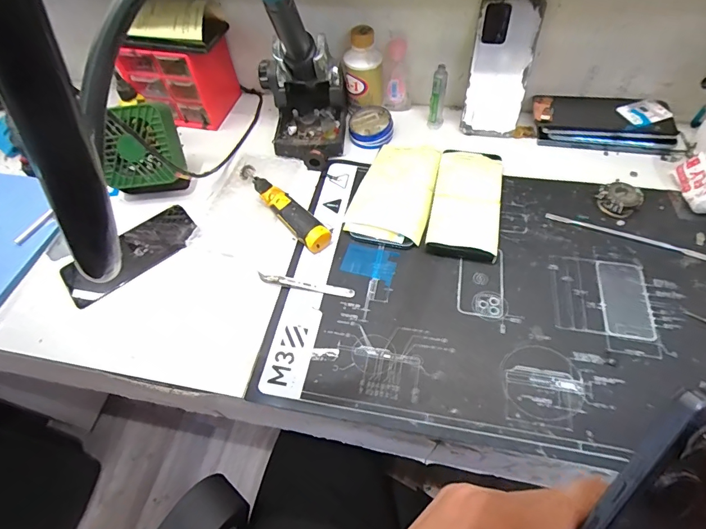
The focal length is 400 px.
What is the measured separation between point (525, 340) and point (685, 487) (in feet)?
0.835

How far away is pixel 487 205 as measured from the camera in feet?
1.574

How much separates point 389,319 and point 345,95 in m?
0.350

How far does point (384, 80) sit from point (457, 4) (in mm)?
127

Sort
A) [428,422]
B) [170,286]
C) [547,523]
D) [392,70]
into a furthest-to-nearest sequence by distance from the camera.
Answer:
[392,70]
[170,286]
[428,422]
[547,523]

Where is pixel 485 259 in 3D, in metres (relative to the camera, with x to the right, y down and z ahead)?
(0.149, -0.005, 0.454)

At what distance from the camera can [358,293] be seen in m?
0.443

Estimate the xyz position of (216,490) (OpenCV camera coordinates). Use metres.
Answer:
(-0.147, 0.243, 0.435)

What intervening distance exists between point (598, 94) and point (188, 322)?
65.2cm

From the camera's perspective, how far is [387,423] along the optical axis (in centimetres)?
36.5

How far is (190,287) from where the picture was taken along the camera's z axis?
21.20 inches

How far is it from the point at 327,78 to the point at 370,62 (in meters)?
0.061

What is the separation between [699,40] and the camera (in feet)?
1.594

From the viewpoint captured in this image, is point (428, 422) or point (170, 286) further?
point (170, 286)

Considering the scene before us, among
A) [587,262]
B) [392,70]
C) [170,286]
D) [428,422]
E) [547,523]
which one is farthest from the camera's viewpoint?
[392,70]

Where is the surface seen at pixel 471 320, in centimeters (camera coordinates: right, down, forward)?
(12.1, 5.7, 41.5)

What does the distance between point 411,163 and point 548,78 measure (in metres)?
0.225

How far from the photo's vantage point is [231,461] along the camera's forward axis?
105.8 cm

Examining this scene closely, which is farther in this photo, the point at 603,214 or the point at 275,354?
the point at 603,214

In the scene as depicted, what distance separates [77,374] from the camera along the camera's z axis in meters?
0.433

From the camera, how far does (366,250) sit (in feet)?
1.557

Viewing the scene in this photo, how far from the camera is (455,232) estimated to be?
1.519 feet
